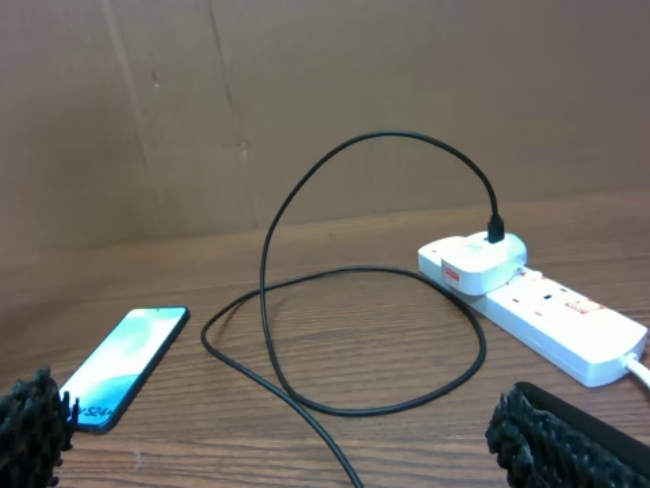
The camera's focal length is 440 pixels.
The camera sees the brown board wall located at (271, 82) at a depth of 55.8 cm.
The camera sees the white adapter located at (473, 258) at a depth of 38.0 cm.
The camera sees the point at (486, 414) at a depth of 30.3 cm.
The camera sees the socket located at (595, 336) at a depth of 31.8 cm.
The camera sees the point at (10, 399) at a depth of 7.4 cm.
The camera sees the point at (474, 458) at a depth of 27.5 cm.
